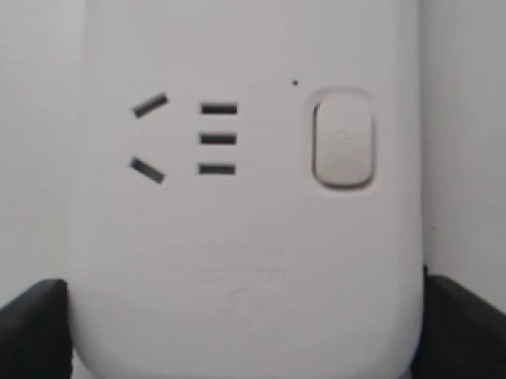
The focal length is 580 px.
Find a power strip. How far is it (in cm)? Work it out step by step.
Location: (242, 201)
Endpoints: (84, 165), (421, 165)
Size in the image = 421 - 84 = 337 px
Actual size: about 6.7 cm
Depth = focal length * actual size / size in the image = 580 * 6.7 / 337 = 11.5 cm
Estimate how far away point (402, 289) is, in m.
0.11
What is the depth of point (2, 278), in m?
0.14
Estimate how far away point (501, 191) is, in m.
0.14
